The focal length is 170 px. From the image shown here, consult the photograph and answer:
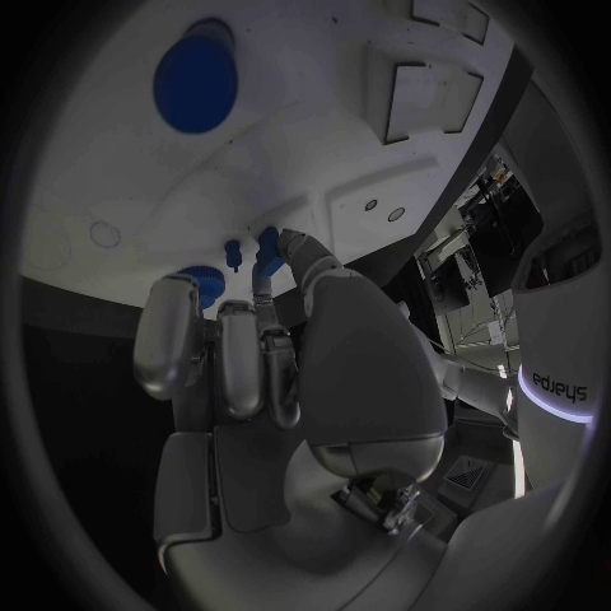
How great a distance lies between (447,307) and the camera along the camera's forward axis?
1210 mm

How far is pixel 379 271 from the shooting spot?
0.423 m

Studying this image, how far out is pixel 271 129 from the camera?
7.0cm

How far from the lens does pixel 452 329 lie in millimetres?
3043

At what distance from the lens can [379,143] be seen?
3.61 inches

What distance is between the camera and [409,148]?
9.7 centimetres

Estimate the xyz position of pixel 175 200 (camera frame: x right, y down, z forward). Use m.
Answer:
(-0.076, -0.051, 0.080)

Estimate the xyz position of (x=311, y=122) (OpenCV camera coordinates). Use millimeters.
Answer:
(6, -79, 72)

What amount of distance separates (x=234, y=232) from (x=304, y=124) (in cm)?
8.6

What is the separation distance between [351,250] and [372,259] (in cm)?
11.1

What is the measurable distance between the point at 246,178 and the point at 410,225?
234 millimetres

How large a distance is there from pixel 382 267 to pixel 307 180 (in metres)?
0.350

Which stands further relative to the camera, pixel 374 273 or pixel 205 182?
pixel 374 273

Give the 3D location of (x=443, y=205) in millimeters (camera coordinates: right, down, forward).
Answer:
(225, -126, 197)

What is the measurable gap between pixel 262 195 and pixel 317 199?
0.046 m

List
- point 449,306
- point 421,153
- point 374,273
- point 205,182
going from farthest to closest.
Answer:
point 449,306 > point 374,273 > point 421,153 > point 205,182

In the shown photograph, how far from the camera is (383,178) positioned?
11.6 cm

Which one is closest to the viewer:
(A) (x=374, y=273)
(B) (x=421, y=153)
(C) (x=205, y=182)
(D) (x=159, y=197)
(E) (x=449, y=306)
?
(D) (x=159, y=197)

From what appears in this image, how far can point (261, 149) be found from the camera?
78 mm

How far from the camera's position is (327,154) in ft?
0.307

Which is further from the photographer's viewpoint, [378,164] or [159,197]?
[378,164]

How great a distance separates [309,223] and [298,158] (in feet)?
0.175

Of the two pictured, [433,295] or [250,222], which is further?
[433,295]
